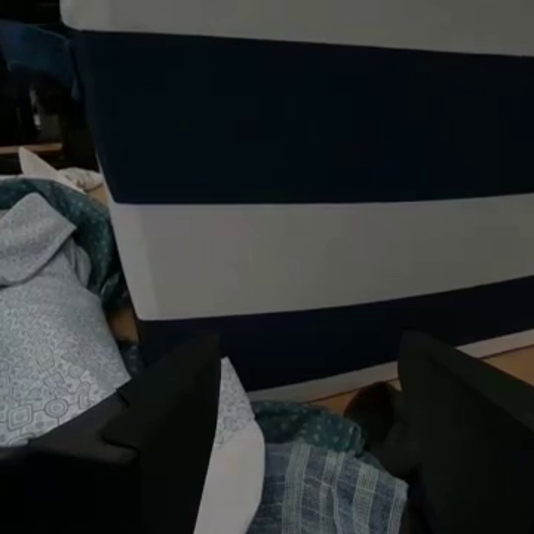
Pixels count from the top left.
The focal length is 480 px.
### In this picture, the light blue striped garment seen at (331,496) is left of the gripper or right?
right

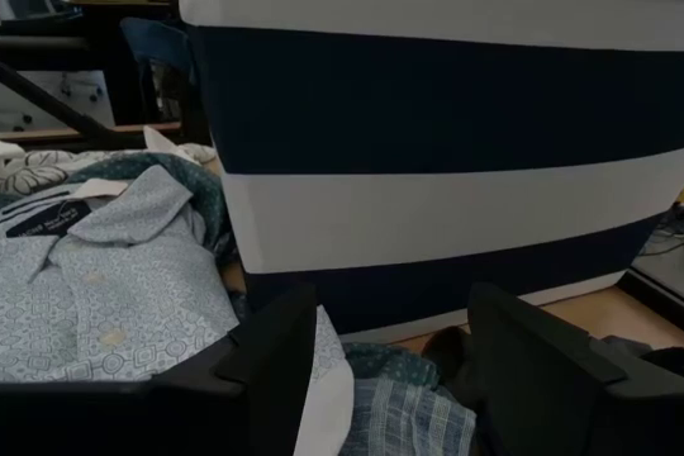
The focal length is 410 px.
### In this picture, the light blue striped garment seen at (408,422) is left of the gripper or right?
right

